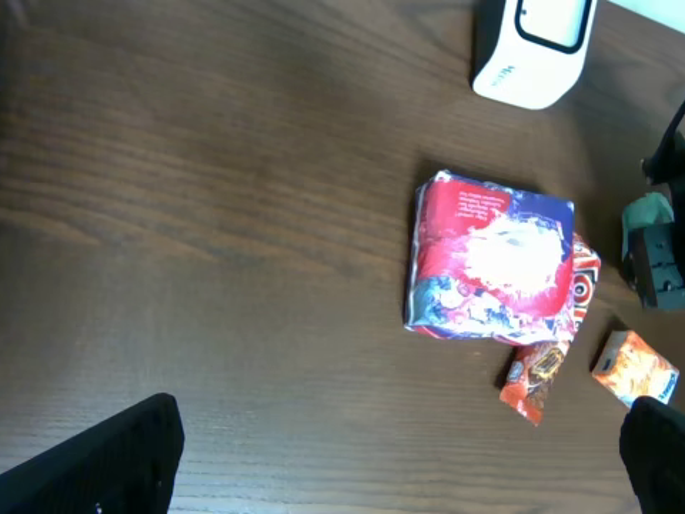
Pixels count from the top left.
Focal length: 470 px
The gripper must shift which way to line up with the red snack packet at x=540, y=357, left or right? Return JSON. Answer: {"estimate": "right"}
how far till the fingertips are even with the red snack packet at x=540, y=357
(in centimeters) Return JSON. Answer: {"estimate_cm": 24.1}
